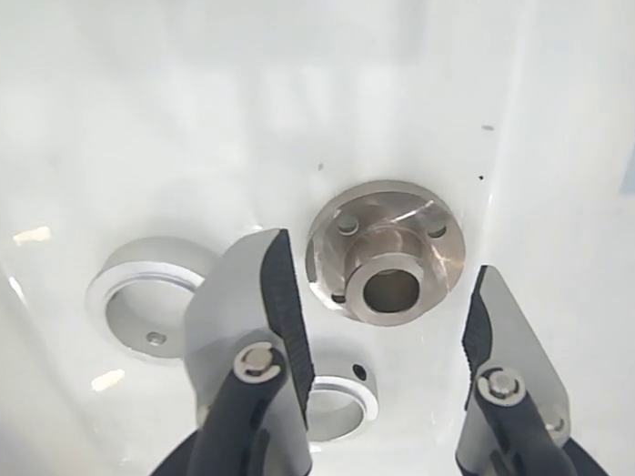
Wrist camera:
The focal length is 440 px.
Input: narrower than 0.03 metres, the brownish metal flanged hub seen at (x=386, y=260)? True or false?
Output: false
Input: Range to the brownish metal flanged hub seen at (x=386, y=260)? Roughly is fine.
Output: About 13 centimetres.
